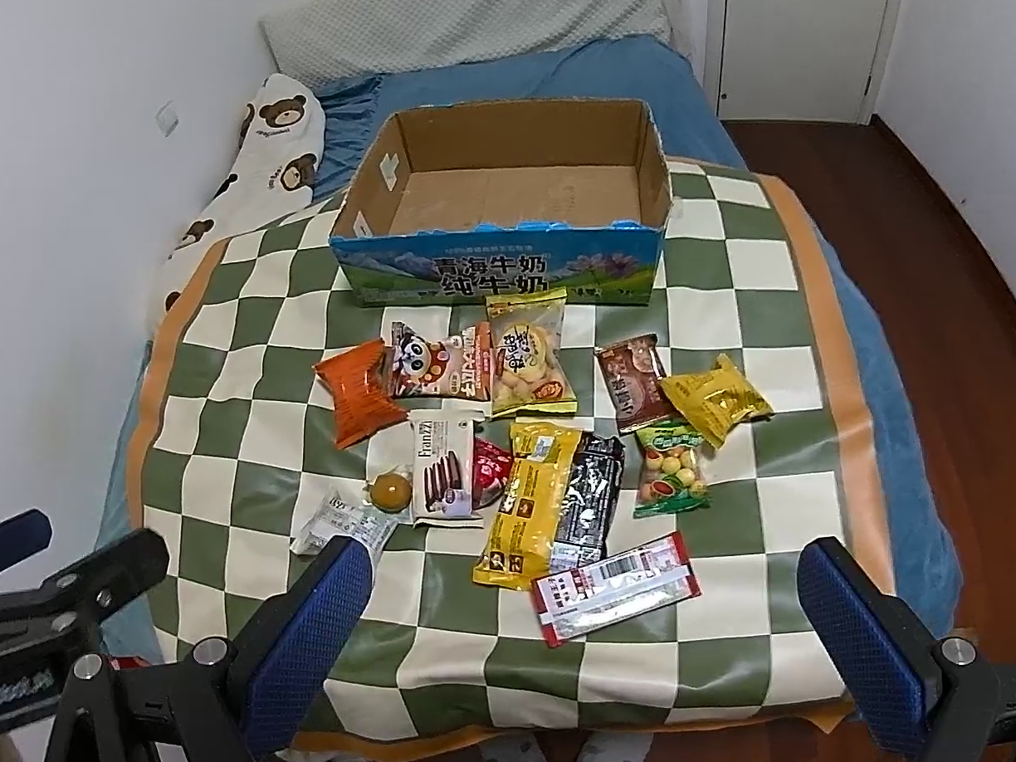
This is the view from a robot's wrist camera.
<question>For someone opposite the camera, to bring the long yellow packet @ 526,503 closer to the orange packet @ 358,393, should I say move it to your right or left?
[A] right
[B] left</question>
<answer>[A]</answer>
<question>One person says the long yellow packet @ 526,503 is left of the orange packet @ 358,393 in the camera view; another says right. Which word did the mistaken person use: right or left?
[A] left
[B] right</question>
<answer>[A]</answer>
